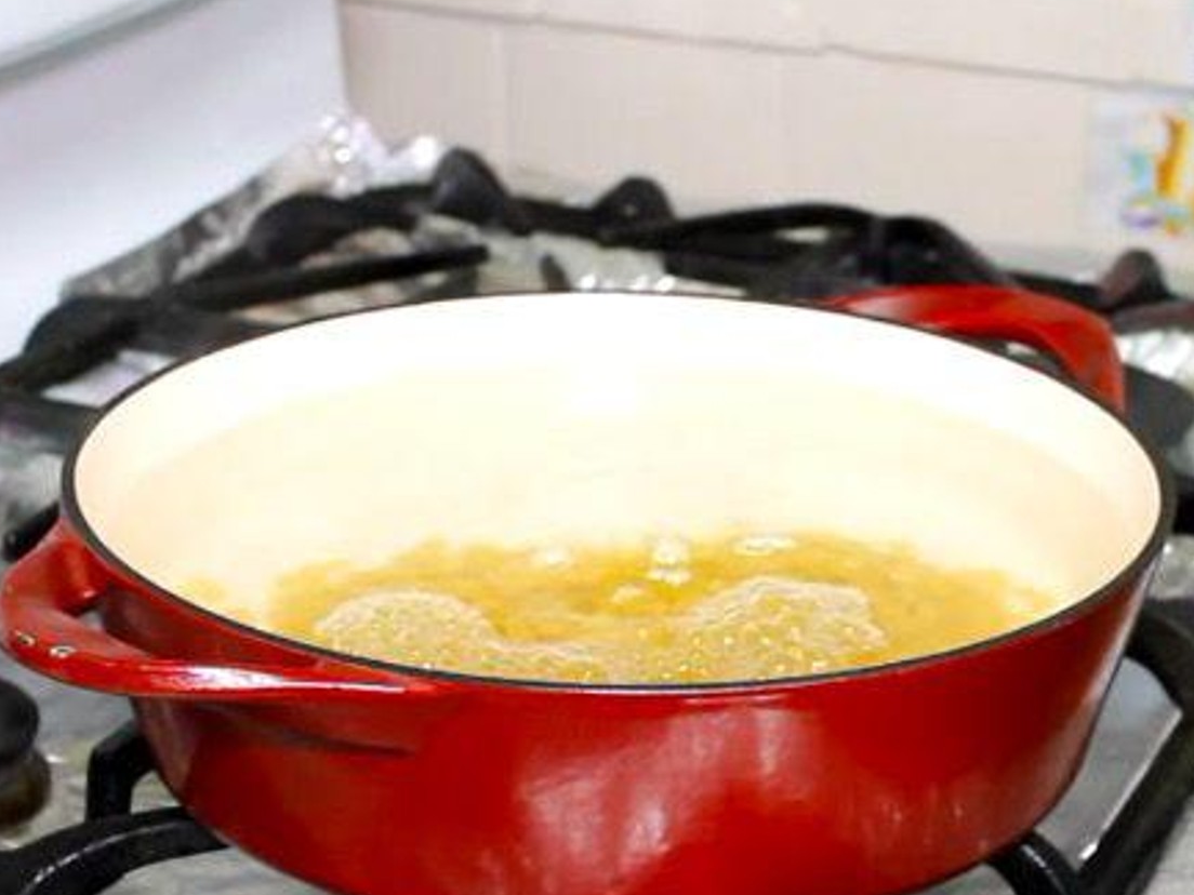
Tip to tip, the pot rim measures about 10.4 inches.
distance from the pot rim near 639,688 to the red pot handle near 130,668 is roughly 4.5 inches
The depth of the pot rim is 33.1 inches.
